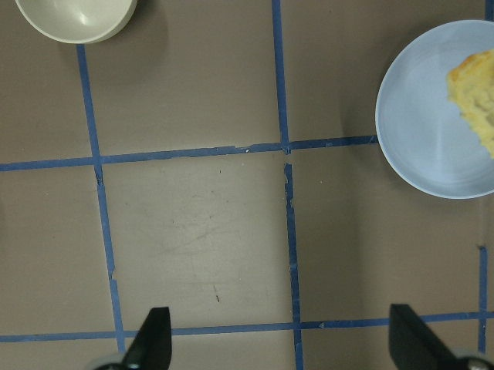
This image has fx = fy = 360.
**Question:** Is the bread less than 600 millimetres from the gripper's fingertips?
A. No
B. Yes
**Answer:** B

